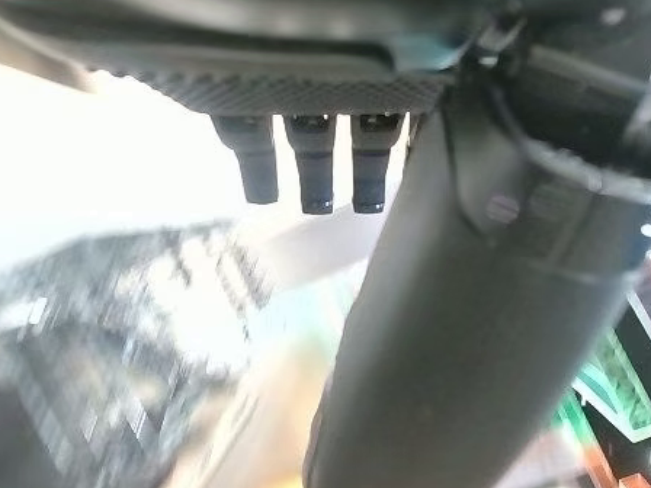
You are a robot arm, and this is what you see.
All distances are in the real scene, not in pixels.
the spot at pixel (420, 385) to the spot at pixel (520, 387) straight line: 15 mm
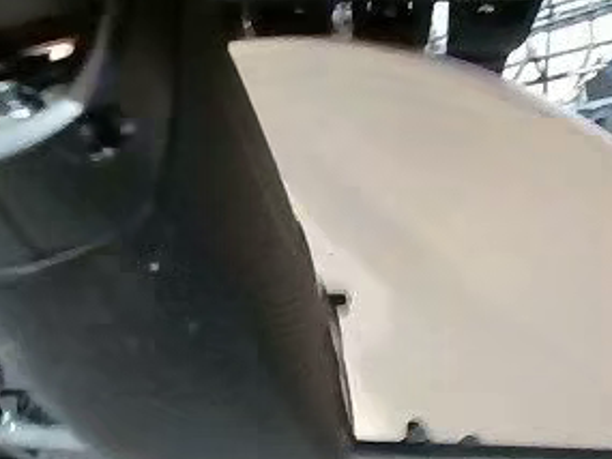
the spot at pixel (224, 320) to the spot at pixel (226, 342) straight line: 4 mm
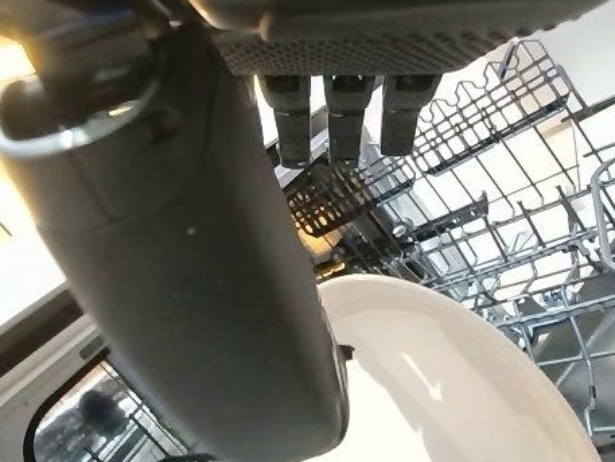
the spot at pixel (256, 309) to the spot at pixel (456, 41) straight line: 58 mm
